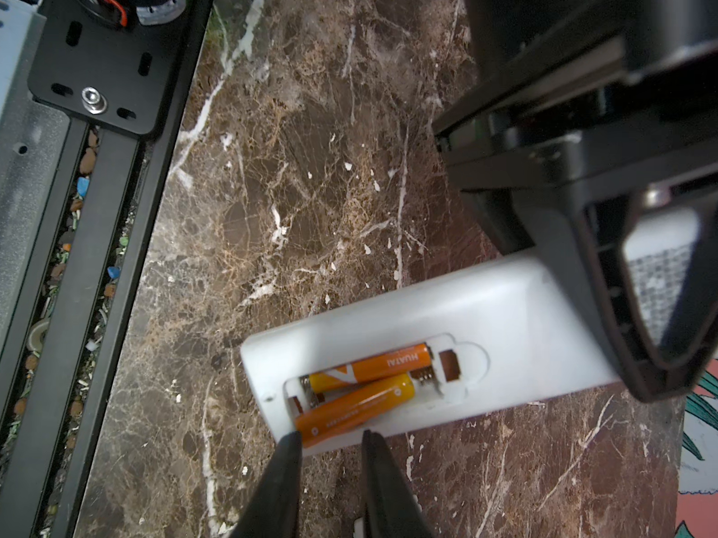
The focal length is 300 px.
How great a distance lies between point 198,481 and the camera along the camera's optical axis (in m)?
0.202

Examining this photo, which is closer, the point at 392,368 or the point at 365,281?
the point at 392,368

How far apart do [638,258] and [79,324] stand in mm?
275

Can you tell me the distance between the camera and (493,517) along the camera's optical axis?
31.9 centimetres

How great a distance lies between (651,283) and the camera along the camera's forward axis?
0.098 m

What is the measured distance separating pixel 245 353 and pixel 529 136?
10.5 cm

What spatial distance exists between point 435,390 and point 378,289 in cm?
16.7

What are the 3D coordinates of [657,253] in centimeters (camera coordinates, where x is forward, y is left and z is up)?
(9.7, -8.5, 0.4)

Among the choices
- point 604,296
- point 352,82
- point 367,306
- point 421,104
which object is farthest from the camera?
point 421,104

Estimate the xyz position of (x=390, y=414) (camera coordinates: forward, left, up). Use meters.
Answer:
(0.109, -0.011, -0.049)

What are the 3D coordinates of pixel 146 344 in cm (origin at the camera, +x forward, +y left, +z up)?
(19.3, 14.6, -4.8)

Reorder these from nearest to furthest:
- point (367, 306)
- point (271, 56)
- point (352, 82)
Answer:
1. point (367, 306)
2. point (271, 56)
3. point (352, 82)

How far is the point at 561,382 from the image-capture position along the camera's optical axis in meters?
0.108

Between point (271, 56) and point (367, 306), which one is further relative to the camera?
point (271, 56)

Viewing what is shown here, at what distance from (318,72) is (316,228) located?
0.410 ft

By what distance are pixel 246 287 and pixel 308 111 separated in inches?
5.75

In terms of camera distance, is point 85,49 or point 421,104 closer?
point 85,49

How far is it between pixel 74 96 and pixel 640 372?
0.993 feet

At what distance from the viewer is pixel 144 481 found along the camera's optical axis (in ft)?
0.616

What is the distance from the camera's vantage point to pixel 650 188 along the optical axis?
70 millimetres

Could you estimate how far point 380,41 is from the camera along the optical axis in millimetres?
288

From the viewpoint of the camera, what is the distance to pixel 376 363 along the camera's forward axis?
0.342 ft

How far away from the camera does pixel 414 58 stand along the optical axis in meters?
0.303
